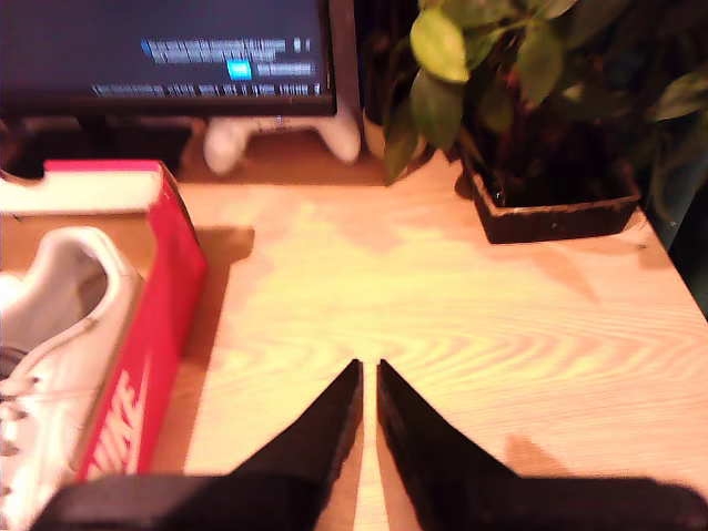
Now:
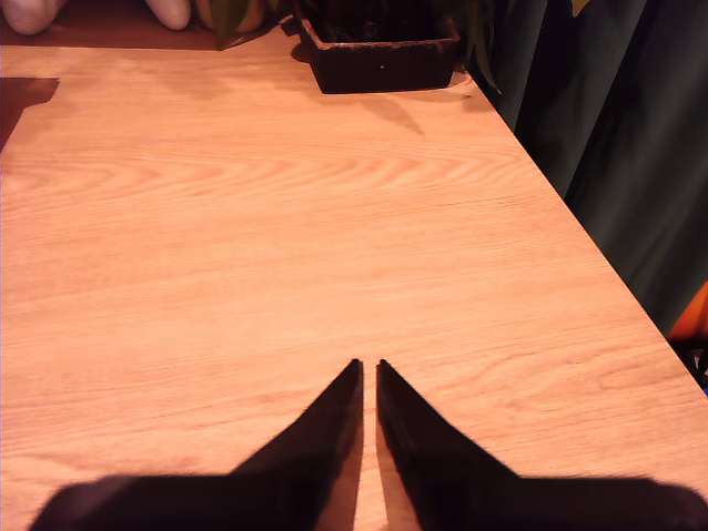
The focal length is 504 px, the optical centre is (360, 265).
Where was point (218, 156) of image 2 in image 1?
[400, 329]
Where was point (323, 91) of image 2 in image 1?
[490, 240]
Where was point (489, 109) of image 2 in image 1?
[667, 265]
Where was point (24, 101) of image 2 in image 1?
[229, 257]
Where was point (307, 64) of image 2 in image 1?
[472, 204]
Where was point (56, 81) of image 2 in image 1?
[252, 231]
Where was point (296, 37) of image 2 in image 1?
[458, 164]
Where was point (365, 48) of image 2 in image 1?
[540, 213]
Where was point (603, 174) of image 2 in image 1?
out of view
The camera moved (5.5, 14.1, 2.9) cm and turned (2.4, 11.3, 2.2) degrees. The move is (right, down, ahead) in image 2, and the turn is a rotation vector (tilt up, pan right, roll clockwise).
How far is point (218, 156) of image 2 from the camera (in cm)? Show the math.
In image 1: (400, 329)
Lens distortion: small
With the camera's turn undone = (400, 329) rotated by (-2.4, -11.3, -2.2) degrees = (303, 351)
Disparity in y = 351 - 156 = 195 px
Pixels from centre = 351 - 265 = 86 px
Depth = (focal length * move down - pixels from centre * move ahead) / disparity = (504 * 14.1 - 86 * 2.9) / 195 = (7106.4 - 249.4) / 195 = 6857 / 195 = 35.2 cm
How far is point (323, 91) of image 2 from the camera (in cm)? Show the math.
In image 1: (490, 240)
Lens distortion: small
With the camera's turn undone = (490, 240) rotated by (-2.4, -11.3, -2.2) degrees = (387, 259)
Disparity in y = 259 - 91 = 168 px
Pixels from centre = 259 - 265 = -6 px
Depth = (focal length * move down - pixels from centre * move ahead) / disparity = (504 * 14.1 - (-6) * 2.9) / 168 = (7106.4 - (-17.4)) / 168 = 7123.8 / 168 = 42.4 cm
